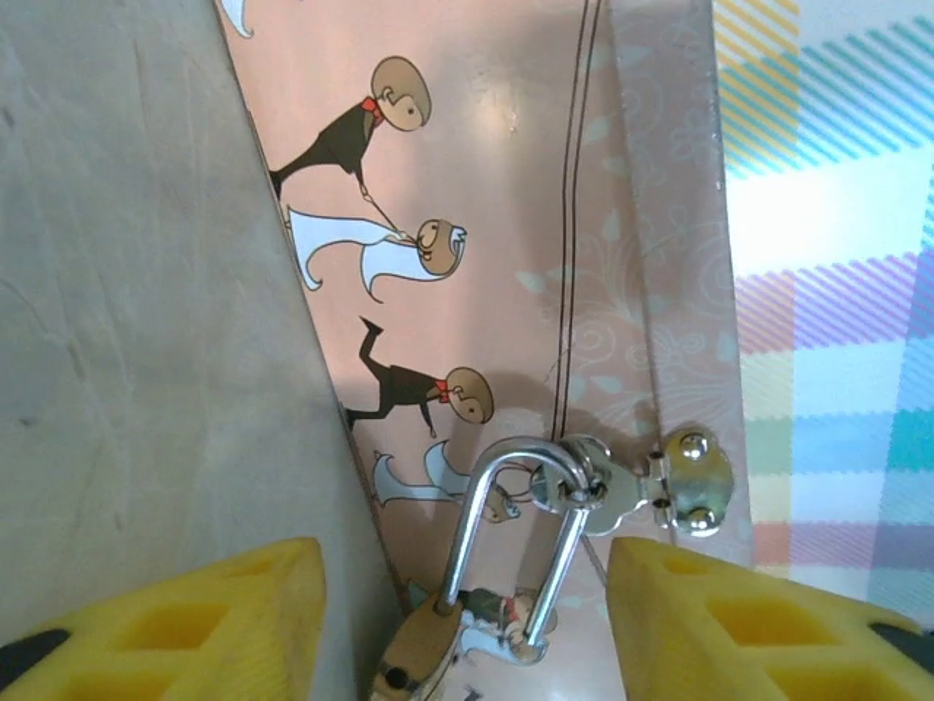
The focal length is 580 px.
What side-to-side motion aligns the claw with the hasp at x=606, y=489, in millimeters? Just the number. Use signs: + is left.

-31

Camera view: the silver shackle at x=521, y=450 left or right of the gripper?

right

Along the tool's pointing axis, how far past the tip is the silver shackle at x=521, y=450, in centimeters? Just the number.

3.1

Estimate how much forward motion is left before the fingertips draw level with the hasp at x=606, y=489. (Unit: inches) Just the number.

1.1

